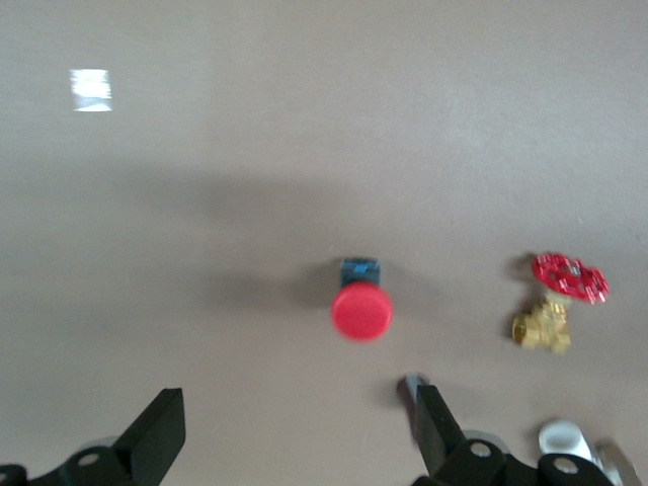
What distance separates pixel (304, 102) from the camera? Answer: 11.3 inches.
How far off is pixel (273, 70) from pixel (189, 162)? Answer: 3.7 inches.
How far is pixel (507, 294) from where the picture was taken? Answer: 12.3 inches.
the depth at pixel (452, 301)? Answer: 12.5 inches.
